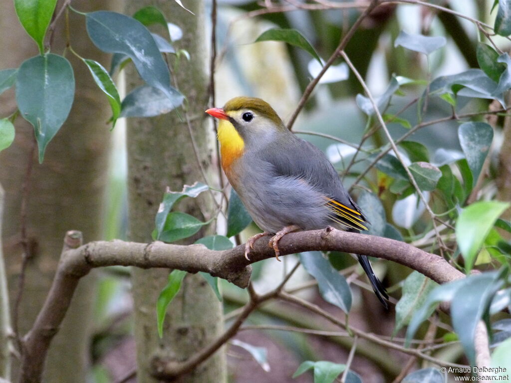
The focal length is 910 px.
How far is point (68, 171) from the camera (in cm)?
55.3
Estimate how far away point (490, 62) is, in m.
0.423
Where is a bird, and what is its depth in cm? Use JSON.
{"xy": [283, 178], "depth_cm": 48.2}
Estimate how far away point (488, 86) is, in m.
0.433
